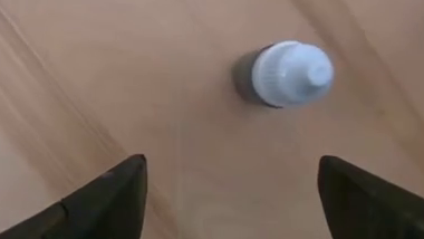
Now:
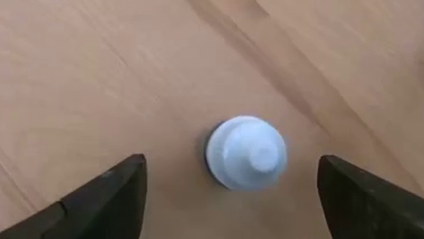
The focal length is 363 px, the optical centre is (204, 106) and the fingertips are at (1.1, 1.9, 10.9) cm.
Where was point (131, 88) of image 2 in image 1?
[170, 11]
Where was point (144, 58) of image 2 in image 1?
out of view
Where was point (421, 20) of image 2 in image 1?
out of view
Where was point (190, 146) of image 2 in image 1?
[226, 68]
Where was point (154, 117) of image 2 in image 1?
[192, 40]
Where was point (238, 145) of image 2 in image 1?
[296, 62]
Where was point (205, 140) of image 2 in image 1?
[250, 61]
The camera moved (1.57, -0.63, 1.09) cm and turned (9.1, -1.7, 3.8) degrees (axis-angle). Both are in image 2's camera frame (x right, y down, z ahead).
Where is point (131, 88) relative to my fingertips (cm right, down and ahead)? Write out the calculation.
Same point in image 1: (170, 11)
Lens distortion: small
Without the rotation = (170, 11) rotated by (-9.1, 1.7, -3.8) degrees = (177, 73)
Shift in x = 177 - 131 = 46 px
Pixels from centre = 177 - 204 = -27 px
Depth = (focal length * move right - pixels from centre * move ahead) / shift = (363 * 1.57 - (-27) * 1.09) / 46 = (569.91 - (-29.43)) / 46 = 599.34 / 46 = 13.0 cm
Right of the camera = (x - centre x) * depth / focal length = (131 - 204) * 13.0 / 363 = -2.6 cm
Down from the camera = (y - centre y) * depth / focal length = (88 - 106) * 13.0 / 363 = -0.6 cm
From the fingertips = (right, down, depth) - fingertips = (-2.6, -0.6, 13.0) - (1.1, 1.9, 10.9) = (-3.7, -2.5, 2.1) cm
Between the fingers? no
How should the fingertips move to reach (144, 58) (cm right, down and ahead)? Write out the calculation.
Same point in image 1: out of view, so can't triangulate
Depth by eye ≈ 12.5 cm
Right of the camera = (x - centre x) * depth / focal length = (144 - 204) * 12.5 / 363 = -2.1 cm
Down from the camera = (y - centre y) * depth / focal length = (58 - 106) * 12.5 / 363 = -1.7 cm
From the fingertips = (right, down, depth) - fingertips = (-2.1, -1.7, 12.5) - (1.1, 1.9, 10.9) = (-3.2, -3.6, 1.6) cm
Between the fingers? no
